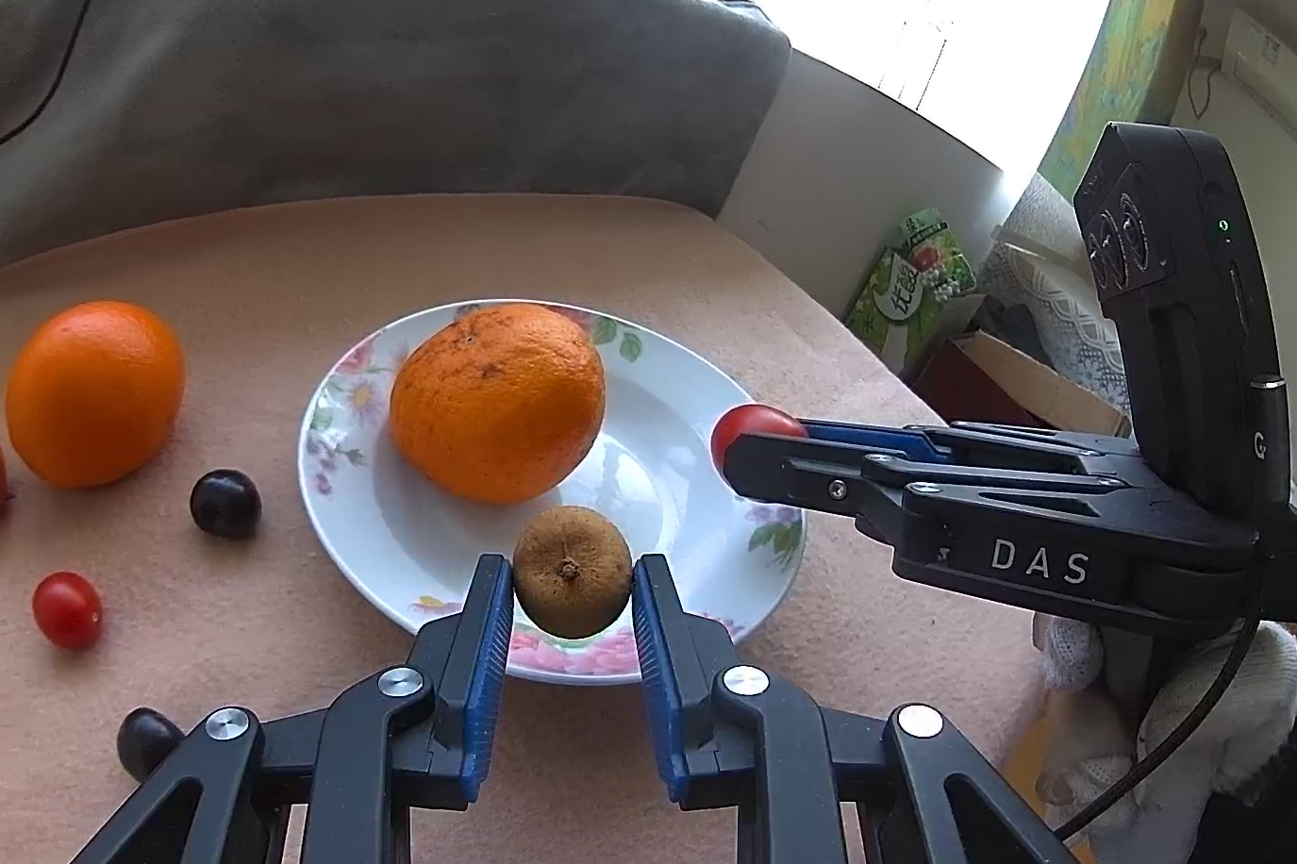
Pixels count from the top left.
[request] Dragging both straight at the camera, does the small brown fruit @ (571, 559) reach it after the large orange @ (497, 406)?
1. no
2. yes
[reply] 1. no
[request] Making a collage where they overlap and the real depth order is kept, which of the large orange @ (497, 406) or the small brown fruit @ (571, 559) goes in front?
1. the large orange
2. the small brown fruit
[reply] 2. the small brown fruit
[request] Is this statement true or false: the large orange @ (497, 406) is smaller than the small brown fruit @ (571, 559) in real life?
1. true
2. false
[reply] 2. false
